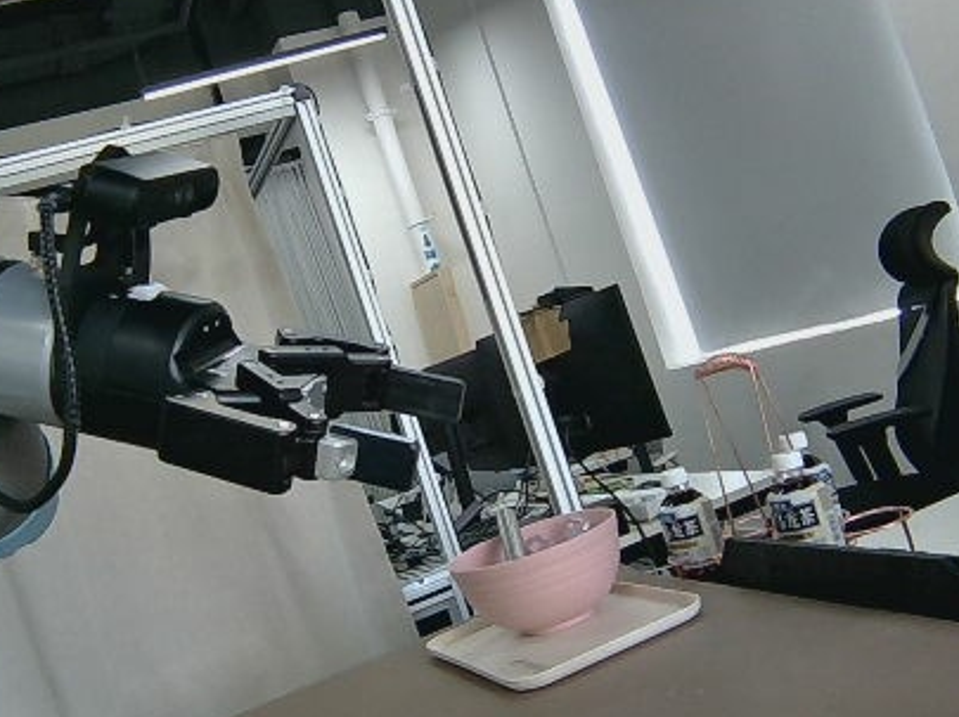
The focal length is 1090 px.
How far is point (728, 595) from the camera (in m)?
1.111
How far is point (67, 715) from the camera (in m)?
1.795
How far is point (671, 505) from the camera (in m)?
1.275
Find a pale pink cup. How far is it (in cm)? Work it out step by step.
Pixel: (543, 592)
Edge pixels: (471, 601), (617, 552)
Size in pixels = sqrt((617 - 471)^2 + (601 - 552)^2) = 154 px
Actual size: about 16.8 cm
Distance from the camera = focal length * actual size / size in pixels = 1090 * 16.8 / 154 = 118.9 cm
